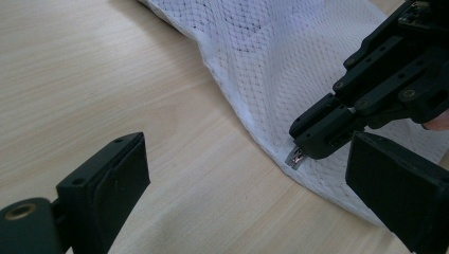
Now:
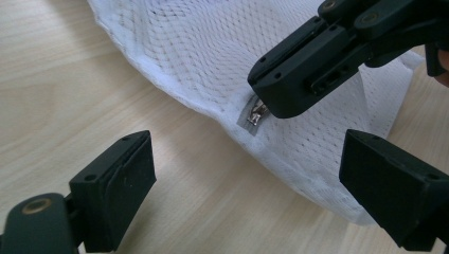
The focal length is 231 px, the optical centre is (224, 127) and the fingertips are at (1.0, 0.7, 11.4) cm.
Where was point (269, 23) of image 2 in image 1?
[324, 53]
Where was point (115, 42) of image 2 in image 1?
[215, 79]
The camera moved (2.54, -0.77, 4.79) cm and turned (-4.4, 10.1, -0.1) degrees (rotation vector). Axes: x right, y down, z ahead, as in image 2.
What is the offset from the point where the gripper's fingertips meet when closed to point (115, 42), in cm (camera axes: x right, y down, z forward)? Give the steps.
In image 1: (215, 79)
Lens distortion: small
Without the rotation = (215, 79) rotated by (4.4, -10.1, 0.1) degrees = (173, 59)
Disparity in x = 173 − 115 = 58 px
Pixels from centre = 173 − 224 = -51 px
Depth = (focal length × move right − pixels from centre × move ahead) ÷ disparity = (231 × 2.54 − (-51) × 4.79) ÷ 58 = (586.74 − (-244.29)) ÷ 58 = 831.03 ÷ 58 = 14.3 cm
Right of the camera = (x − centre x) × depth ÷ focal length = (115 − 224) × 14.3 ÷ 231 = -6.7 cm
Down from the camera = (y − centre y) × depth ÷ focal length = (42 − 127) × 14.3 ÷ 231 = -5.3 cm
Offset = (right, down, depth) − fingertips = (-6.7, -5.3, 14.3) − (1.0, 0.7, 11.4) = (-7.7, -6.0, 2.9) cm
Between the fingers? no
